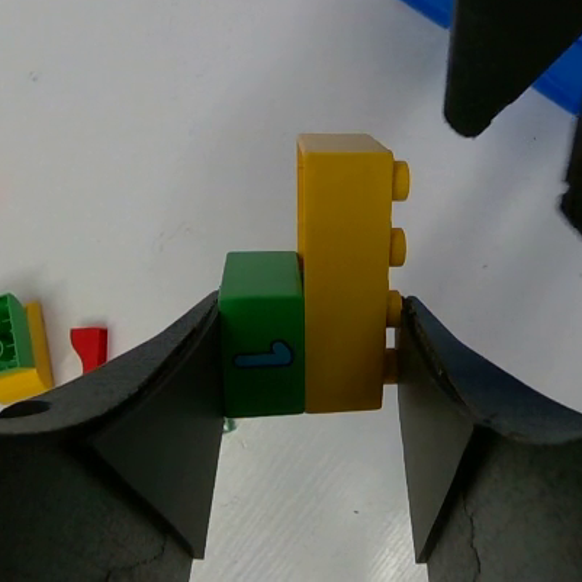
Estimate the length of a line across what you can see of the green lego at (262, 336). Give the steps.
Real size ≈ 4.2 cm
Edge pixels: (257, 251), (267, 413)
Size in the image = √((267 − 257)² + (413 − 251)²) = 162 px
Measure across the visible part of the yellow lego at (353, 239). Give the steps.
Real size ≈ 6.5 cm
Edge pixels: (353, 135), (353, 410)
Size in the image = 410 − 135 = 275 px
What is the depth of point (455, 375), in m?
0.091
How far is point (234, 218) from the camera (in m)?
0.407
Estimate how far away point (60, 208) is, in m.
0.406
